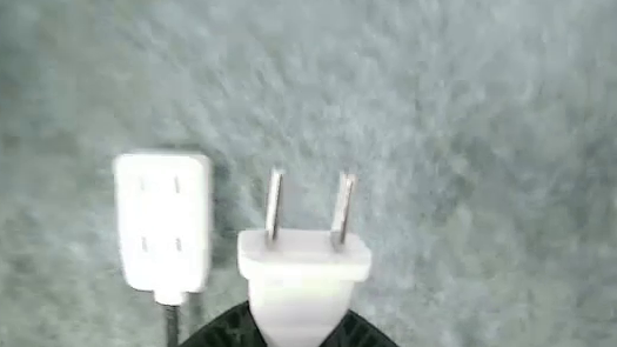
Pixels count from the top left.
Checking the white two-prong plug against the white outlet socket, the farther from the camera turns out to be the white outlet socket.
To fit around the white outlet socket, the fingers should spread 32mm.
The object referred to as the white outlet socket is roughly 58mm long.
